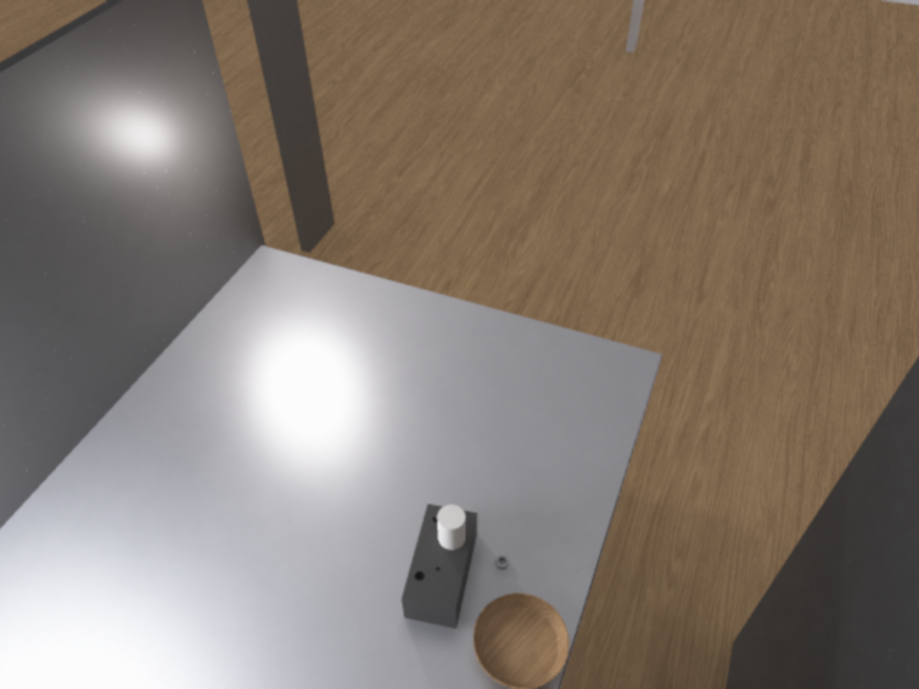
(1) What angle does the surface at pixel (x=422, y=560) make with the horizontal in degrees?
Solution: 0 deg
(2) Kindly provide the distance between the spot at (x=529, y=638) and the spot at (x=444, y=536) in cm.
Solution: 15.8 centimeters
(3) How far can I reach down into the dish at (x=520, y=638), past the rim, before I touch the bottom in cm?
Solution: 1.5 centimeters
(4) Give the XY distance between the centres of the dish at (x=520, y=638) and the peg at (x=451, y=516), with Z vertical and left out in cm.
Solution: 13.9 centimeters
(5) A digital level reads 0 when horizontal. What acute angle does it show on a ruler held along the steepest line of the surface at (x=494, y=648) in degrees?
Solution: 0 deg
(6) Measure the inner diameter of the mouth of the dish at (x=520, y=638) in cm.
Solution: 11.1 centimeters
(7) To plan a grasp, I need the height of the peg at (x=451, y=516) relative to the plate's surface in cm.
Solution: 5.0 centimeters
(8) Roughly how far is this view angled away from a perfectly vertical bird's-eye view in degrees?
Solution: 43 deg
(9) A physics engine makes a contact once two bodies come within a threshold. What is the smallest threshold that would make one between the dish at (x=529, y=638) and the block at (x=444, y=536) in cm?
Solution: 2.2 centimeters
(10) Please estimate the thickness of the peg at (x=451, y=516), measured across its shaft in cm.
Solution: 3.3 centimeters
